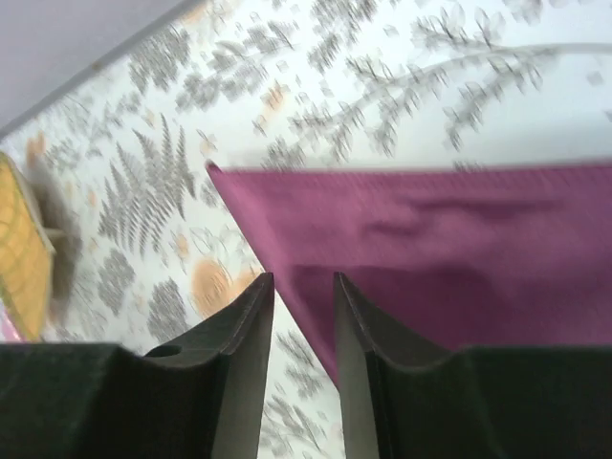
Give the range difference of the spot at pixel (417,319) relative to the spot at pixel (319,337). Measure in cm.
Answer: -3.2 centimeters
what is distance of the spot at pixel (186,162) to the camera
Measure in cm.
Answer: 25.0 centimeters
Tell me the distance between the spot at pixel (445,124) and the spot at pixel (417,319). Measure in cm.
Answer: 7.6 centimeters
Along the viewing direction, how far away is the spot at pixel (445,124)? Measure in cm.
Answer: 14.1 centimeters
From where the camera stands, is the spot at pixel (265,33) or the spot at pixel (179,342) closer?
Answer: the spot at pixel (179,342)
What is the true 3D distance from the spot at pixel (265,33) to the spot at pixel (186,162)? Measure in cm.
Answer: 9.7 centimeters
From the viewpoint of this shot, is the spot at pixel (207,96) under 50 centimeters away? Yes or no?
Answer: yes
